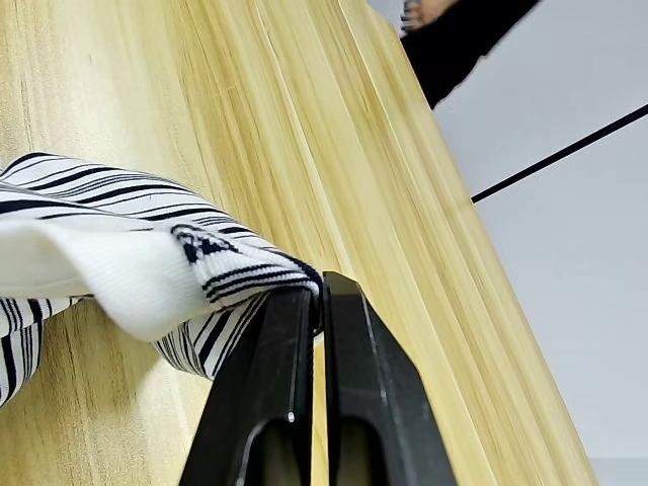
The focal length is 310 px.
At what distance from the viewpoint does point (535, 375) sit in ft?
2.056

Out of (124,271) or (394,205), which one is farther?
(394,205)

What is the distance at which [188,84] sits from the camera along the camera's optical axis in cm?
28.5

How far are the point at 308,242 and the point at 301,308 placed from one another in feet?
0.810

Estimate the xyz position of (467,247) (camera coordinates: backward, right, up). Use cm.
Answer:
(-61.8, 28.8, 2.6)

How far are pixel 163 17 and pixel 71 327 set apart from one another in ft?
0.978

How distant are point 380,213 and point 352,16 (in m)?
0.500

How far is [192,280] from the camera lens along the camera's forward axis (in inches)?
2.81

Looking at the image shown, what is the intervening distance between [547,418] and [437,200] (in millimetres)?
463

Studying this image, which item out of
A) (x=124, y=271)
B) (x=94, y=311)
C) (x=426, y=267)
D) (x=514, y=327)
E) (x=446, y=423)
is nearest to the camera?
(x=124, y=271)

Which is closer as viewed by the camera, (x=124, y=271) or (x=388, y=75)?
(x=124, y=271)

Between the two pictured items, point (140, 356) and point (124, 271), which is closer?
point (124, 271)

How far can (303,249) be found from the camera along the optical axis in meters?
0.306

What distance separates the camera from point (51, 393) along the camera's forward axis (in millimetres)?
149

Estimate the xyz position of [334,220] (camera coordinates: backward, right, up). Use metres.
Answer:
(-0.357, 0.012, 0.047)

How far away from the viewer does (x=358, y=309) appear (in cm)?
7.0

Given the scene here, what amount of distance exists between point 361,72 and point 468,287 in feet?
1.439

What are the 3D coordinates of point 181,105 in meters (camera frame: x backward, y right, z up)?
(-0.270, -0.125, 0.136)

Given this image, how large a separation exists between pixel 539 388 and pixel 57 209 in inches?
30.48

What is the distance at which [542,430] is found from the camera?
1.777ft

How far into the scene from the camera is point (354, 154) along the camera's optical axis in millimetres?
446

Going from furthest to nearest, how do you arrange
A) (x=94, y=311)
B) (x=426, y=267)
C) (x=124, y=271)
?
(x=426, y=267), (x=94, y=311), (x=124, y=271)

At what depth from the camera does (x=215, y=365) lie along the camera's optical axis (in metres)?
0.110
